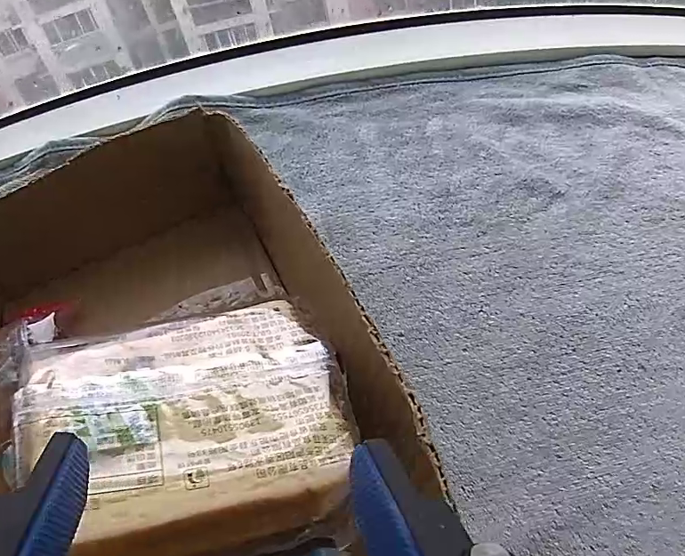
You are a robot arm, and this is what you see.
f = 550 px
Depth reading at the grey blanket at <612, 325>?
Roughly 0.235 m
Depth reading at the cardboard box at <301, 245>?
Roughly 0.216 m
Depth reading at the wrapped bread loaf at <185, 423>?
Roughly 0.154 m
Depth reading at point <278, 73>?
Roughly 0.357 m
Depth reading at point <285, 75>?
Roughly 0.356 m
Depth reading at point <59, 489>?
Roughly 0.086 m
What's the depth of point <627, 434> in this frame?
Roughly 0.203 m
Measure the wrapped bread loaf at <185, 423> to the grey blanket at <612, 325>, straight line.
Roughly 0.193 m
